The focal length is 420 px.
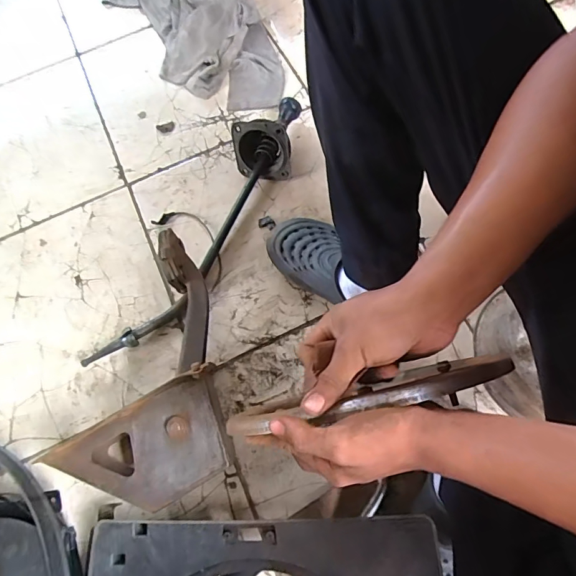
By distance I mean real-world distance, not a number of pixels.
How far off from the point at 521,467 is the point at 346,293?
0.34 m

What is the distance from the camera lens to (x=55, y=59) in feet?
3.16

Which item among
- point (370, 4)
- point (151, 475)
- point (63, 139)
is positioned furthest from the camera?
point (63, 139)

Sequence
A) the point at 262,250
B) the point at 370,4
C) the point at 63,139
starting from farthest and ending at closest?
the point at 63,139
the point at 262,250
the point at 370,4

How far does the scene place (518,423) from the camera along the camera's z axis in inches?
11.52

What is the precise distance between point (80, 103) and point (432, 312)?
83.5 cm

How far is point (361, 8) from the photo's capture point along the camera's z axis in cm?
34.7

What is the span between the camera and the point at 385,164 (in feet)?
1.49

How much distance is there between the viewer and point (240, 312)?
0.68 metres

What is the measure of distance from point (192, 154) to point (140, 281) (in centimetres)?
26.9

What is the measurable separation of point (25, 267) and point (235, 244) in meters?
0.36

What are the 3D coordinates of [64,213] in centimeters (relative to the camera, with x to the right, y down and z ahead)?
(-40.3, -13.4, 75.7)

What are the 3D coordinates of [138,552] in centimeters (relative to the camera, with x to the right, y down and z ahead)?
(-18.0, 31.9, 50.6)

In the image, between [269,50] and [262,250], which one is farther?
[269,50]

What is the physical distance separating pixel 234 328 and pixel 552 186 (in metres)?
0.48

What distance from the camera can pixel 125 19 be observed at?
3.215 ft

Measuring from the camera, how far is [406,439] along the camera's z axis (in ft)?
0.98

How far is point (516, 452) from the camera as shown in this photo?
274mm

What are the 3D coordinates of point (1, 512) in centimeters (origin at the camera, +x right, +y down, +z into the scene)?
(-35.0, 27.5, 51.3)

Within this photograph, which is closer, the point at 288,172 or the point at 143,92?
the point at 288,172

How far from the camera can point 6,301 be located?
69.3cm

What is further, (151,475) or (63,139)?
(63,139)

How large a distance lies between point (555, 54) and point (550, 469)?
29.9cm
